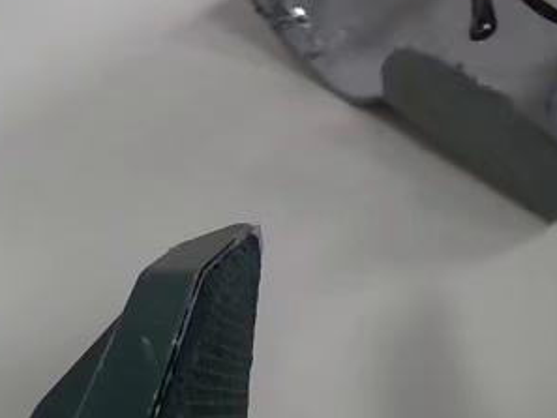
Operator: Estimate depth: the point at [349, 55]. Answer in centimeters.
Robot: 21.4
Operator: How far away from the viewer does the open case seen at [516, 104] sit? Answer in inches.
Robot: 6.0
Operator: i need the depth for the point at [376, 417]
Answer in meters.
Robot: 0.146
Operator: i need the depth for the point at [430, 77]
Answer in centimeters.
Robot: 16.8
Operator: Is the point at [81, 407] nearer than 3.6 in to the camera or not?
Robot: Yes
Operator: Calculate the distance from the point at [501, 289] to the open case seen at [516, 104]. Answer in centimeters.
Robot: 4.2
